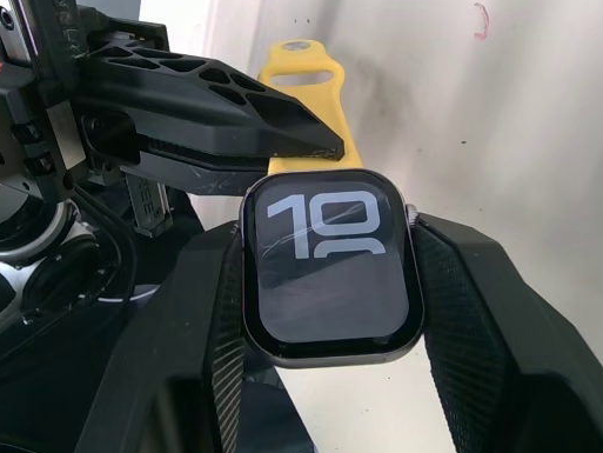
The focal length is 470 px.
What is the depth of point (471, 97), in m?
0.14
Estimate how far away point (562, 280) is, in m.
0.12
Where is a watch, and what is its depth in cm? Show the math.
Pixel: (332, 262)
Opposite edges: (324, 169), (336, 364)
Apparent size = √((336 − 324)² + (364 − 169)²) = 195 px
Real size ≈ 4.0 cm
Distance from the camera = focal length × real size ÷ apparent size = 470 × 4.0 ÷ 195 = 9.6 cm
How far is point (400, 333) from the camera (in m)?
0.09
